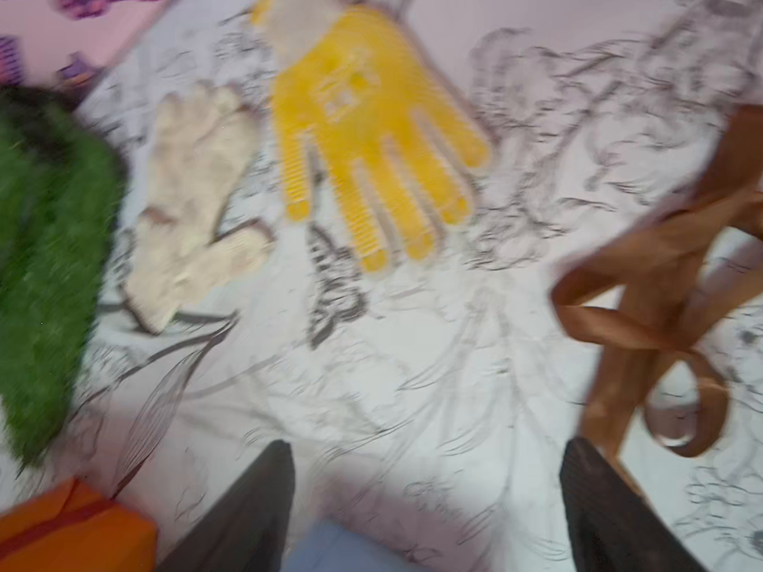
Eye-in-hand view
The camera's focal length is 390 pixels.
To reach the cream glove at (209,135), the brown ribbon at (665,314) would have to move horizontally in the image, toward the left.
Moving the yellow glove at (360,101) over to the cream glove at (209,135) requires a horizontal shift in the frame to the left.
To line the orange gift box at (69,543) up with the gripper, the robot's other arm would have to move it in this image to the right.
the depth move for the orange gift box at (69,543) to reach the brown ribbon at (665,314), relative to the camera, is closer
